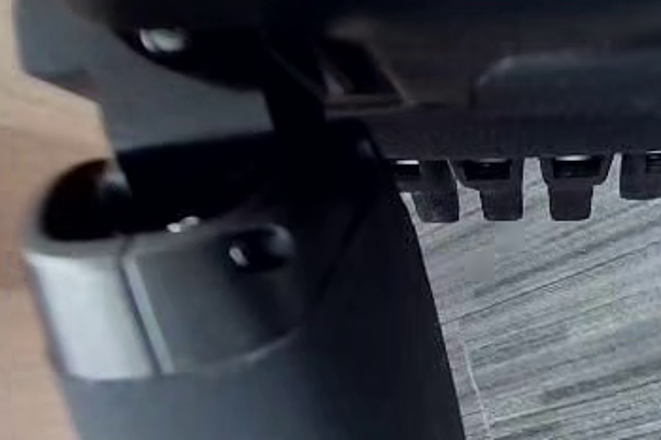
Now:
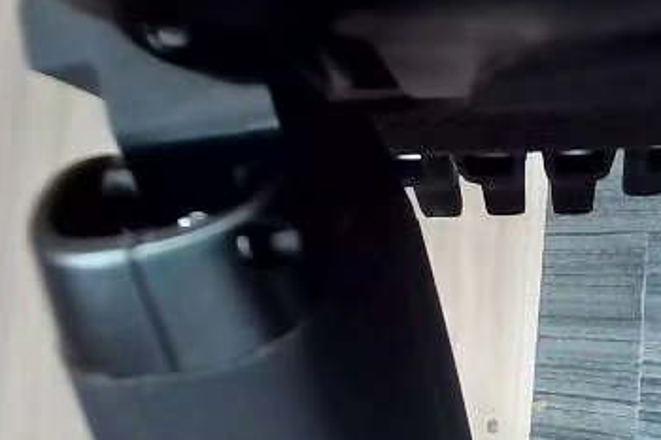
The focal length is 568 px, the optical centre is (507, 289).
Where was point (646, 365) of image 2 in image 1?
[494, 427]
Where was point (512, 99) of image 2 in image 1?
on the gripper
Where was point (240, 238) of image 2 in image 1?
on the gripper
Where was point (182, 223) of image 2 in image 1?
on the gripper
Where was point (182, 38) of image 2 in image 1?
on the gripper
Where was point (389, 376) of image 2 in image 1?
on the gripper
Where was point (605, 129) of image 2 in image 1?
on the gripper
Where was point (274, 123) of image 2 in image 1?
on the gripper
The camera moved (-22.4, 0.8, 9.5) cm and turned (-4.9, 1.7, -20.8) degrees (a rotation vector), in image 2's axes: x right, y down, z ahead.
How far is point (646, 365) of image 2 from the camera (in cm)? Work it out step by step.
Same point in image 1: (494, 427)
Lens distortion: small
With the camera's turn undone = (494, 427) rotated by (4.9, -1.7, 20.8) degrees = (439, 361)
Shift in x = 439 - 646 = -207 px
Pixels from centre = 439 - 507 = -68 px
Depth = (focal length × move right - pixels from centre × move ahead) / shift = (568 × (-22.4) - (-68) × 9.5) / (-207) = (-12723.2 - (-646)) / (-207) = -12077.2 / (-207) = 58.3 cm
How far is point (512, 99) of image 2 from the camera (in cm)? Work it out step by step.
Same point in image 1: it moves with the camera, so can't triangulate
Depth ≈ 6.3 cm
